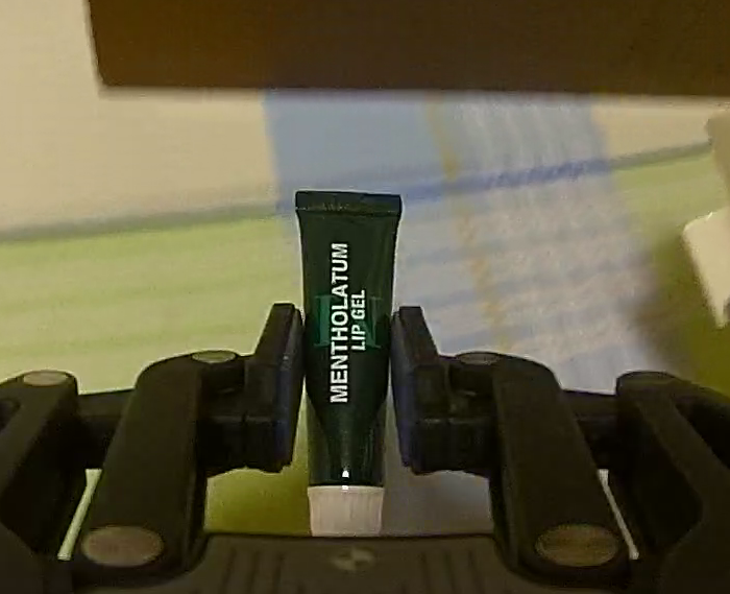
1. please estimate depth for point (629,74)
approximately 319 mm
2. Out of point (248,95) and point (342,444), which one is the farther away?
point (248,95)
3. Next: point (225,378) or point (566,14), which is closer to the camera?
point (225,378)
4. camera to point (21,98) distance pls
approximately 284 mm
